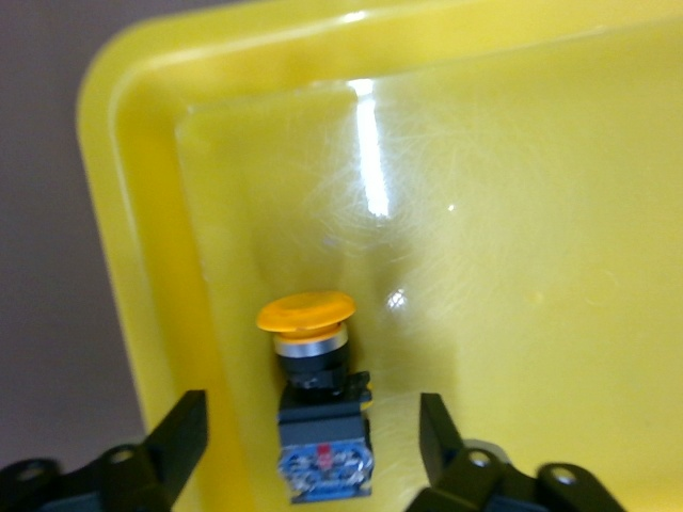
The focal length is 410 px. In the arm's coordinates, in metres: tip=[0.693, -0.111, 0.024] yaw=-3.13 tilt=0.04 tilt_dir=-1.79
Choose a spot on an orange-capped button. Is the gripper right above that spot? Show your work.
Orange-capped button: at (316, 401)
Spot straight below the gripper: (316, 407)
Offset right in the picture: about 0.000 m
Offset up in the picture: about 0.004 m
Picture right, in the arm's axes = (cos(yaw), sin(yaw)) = (cos(-3.13), sin(-3.13)) = (-1.000, -0.012)
Picture up, in the arm's axes = (-sin(yaw), cos(yaw)) = (0.012, -1.000)
Move = offset right * picture right + offset up * picture up = 0.000 * (-1.000, -0.012) + 0.004 * (0.012, -1.000) = (0.000, -0.004) m
New position = tip + move = (0.693, -0.111) + (0.000, -0.004) = (0.693, -0.115) m
Distance to move = sqrt(0.000^2 + (-0.004)^2) = 0.004 m
Lined up (within 0.02 m)? 0.004 < 0.02, so yes
